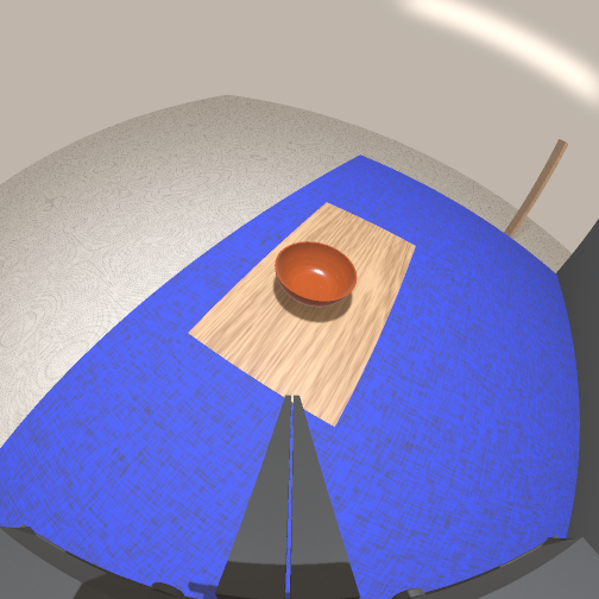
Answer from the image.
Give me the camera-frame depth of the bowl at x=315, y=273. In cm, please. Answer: 47.6 centimeters
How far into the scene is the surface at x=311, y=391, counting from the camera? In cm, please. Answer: 34.6 centimeters
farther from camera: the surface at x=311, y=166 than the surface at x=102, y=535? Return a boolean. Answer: true
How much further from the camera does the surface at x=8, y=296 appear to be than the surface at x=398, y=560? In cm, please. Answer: 86.4 centimeters
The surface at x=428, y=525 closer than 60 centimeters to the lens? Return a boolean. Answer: true
